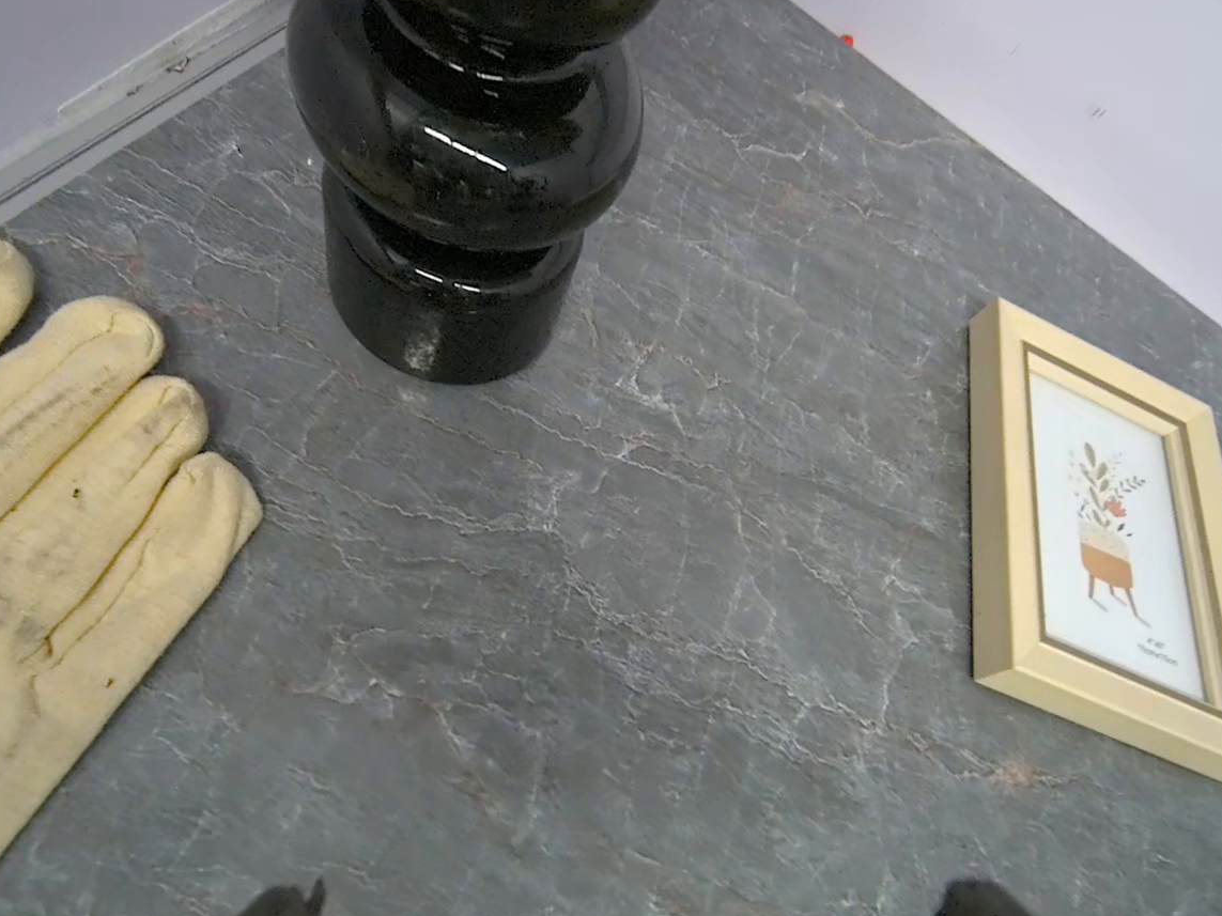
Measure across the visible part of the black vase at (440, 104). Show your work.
Physical span ≈ 10.0 cm
Edges: (289, 70), (637, 149)
Apparent span = √((637 - 289)² + (149 - 70)²) = 357 px
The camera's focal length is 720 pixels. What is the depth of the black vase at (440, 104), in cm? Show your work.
Depth = focal length · physical span / apparent span = 720 · 10.0 / 357 = 20.2 cm
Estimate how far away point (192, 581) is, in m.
0.215
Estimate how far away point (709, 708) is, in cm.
25.8
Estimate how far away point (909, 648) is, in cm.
29.4
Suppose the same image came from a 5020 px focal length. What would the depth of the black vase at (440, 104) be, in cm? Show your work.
Depth = focal length · physical span / apparent span = 5020 · 10.0 / 357 = 140.6 cm
